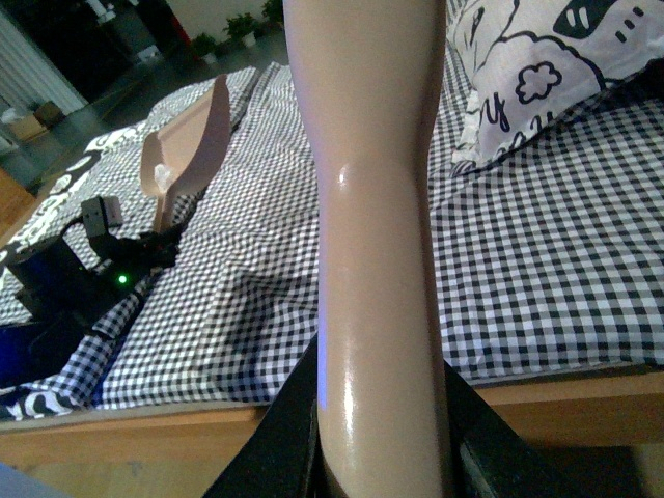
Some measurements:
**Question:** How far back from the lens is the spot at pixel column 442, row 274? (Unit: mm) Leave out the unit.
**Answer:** 612

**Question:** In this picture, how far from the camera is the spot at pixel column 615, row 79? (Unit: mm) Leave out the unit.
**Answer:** 635

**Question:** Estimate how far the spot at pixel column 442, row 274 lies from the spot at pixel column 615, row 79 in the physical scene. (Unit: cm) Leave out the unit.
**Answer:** 41.0

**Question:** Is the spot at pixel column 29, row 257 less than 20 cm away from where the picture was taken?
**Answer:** Nope

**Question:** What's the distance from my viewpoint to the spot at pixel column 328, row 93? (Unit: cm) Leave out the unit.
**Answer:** 9.3

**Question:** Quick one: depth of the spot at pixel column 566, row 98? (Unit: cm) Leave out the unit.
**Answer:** 66.5

